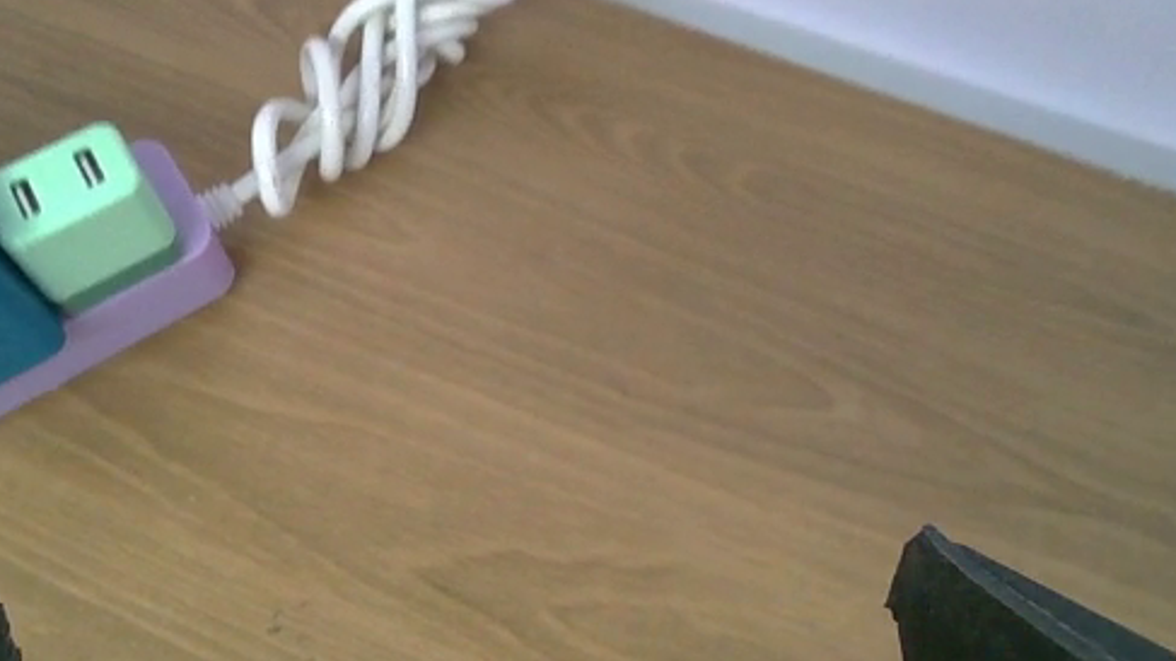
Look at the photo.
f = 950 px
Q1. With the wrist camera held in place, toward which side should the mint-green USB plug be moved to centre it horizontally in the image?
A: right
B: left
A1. A

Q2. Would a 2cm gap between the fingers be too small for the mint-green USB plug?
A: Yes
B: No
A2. A

